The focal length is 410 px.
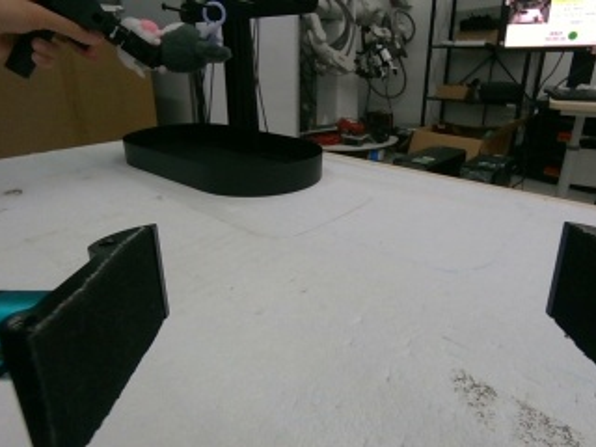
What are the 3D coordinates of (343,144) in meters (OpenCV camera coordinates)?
(0.337, -0.579, 2.954)

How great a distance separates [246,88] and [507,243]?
3.488 feet

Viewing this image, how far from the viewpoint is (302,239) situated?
12.31 inches

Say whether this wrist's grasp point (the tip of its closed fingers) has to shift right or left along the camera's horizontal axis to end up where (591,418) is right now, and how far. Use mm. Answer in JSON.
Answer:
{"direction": "right", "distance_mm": 104}

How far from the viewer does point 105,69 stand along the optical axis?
1730 mm

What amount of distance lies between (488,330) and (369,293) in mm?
68

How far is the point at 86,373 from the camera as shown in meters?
0.064

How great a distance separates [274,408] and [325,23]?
292.2 cm

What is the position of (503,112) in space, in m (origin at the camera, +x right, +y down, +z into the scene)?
(1.436, -0.773, 2.758)

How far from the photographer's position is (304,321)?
0.713 ft

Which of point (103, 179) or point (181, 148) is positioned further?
point (181, 148)

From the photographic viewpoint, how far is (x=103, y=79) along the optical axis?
174.1cm

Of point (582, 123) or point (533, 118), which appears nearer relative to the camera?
point (582, 123)

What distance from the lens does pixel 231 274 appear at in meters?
0.265

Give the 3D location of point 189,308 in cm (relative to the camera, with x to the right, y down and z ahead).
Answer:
(-6.1, 4.8, 23.1)

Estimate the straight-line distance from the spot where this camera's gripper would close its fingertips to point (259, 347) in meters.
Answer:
0.107

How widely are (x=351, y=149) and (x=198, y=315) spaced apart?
108.50 inches

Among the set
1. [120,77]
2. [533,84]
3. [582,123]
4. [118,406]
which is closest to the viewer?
[118,406]

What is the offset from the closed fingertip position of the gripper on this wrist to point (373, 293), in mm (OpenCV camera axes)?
(32, 33, 129)

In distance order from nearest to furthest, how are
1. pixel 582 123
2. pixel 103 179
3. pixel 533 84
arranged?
pixel 103 179 < pixel 582 123 < pixel 533 84

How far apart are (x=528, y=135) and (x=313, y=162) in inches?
102.24

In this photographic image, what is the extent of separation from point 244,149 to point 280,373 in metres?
0.435

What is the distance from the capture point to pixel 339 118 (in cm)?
304.7

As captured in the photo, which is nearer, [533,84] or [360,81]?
[533,84]

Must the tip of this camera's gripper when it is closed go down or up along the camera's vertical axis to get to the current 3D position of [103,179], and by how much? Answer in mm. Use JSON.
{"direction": "up", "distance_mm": 58}

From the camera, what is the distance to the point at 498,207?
0.366 m

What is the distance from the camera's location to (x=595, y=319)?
76 millimetres
